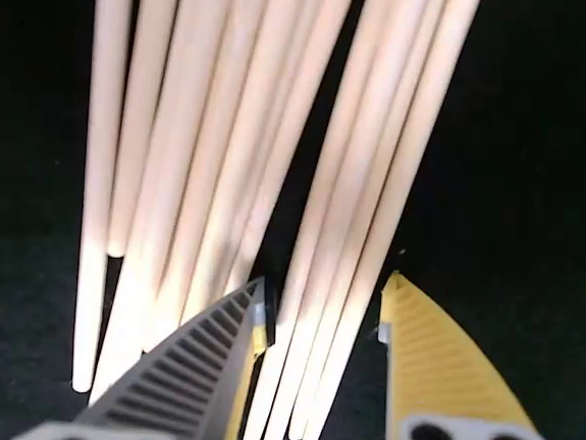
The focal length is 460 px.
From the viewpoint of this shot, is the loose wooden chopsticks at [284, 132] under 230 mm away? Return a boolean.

True

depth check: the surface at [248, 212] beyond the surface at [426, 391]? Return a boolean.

True

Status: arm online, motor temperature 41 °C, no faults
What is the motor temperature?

The motor temperature is 41 °C.

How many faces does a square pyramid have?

Five faces

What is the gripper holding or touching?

Possibly a few of the pale sticks between its jaws

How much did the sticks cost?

I can't tell their price from a photo.

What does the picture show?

Several thin, pale wooden sticks lie on a black surface, with the tips of a gripper's jaws reaching in from the bottom.

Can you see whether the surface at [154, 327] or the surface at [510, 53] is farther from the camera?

The surface at [154, 327].

